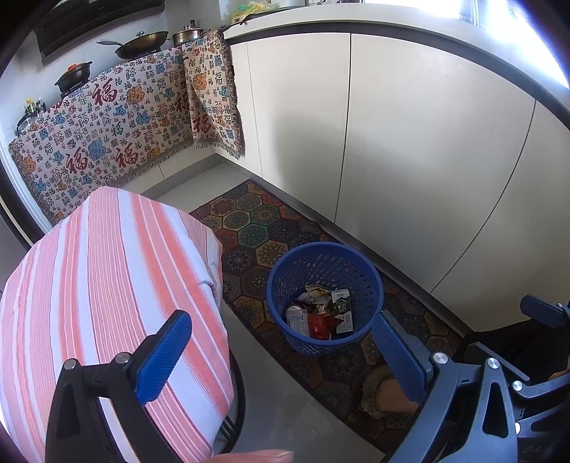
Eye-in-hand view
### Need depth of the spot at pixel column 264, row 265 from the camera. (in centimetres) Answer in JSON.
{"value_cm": 72.2}

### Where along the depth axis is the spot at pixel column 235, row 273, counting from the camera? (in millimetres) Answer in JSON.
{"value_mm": 705}

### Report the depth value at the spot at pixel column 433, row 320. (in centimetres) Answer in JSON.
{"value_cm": 53.0}

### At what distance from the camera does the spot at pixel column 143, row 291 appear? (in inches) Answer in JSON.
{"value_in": 7.5}

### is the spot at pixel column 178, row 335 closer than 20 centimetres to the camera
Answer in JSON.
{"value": true}

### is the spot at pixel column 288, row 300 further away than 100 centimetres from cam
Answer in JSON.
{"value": false}

